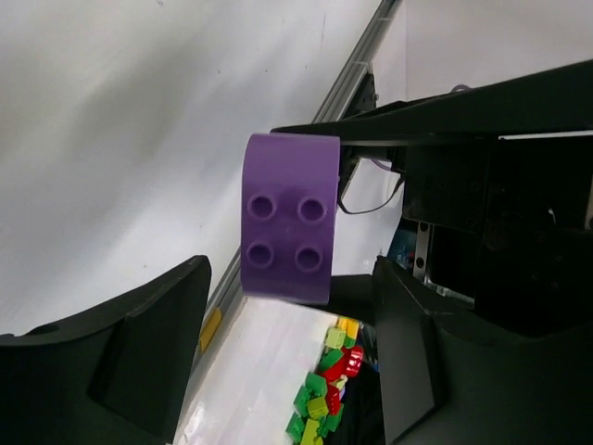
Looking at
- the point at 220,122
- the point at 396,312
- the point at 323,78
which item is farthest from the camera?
the point at 323,78

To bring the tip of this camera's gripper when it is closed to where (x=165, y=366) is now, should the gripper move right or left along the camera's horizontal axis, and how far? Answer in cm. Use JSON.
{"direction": "left", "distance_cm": 3.1}

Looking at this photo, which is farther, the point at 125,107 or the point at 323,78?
the point at 323,78

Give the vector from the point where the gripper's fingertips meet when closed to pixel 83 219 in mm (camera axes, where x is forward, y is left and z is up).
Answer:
(45, 109, 20)

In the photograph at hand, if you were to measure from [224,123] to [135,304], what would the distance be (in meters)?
0.21

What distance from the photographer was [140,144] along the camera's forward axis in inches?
8.53

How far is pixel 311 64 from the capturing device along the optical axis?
1.274ft

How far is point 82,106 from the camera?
180 millimetres

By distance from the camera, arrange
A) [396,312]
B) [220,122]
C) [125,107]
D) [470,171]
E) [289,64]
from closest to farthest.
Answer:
[396,312] → [470,171] → [125,107] → [220,122] → [289,64]

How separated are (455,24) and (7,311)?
0.72 m

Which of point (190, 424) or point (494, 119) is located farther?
point (190, 424)

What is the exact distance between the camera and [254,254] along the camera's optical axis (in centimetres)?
12.5

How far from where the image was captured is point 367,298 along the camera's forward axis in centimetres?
15.2

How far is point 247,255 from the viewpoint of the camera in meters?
0.12

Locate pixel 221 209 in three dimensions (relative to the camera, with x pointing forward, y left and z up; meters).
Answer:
(0.304, 0.062, 0.014)

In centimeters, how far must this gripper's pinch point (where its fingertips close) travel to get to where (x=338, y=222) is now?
43.2

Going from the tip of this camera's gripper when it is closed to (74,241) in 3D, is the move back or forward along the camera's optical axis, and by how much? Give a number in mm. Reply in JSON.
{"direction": "forward", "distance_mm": 43}

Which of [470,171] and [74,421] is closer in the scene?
[74,421]

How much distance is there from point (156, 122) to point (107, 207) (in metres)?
0.06

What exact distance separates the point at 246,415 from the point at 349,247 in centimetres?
33.7

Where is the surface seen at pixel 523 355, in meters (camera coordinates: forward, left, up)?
(0.043, -0.027, -0.015)

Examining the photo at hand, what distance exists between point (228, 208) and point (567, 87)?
0.25 m

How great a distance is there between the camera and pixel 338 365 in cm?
67.9

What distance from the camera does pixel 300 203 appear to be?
0.382ft

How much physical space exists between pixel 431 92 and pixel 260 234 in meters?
0.74

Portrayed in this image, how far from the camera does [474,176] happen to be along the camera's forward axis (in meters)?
0.15

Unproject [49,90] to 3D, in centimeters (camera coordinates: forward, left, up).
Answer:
(16.5, 11.4, 6.2)
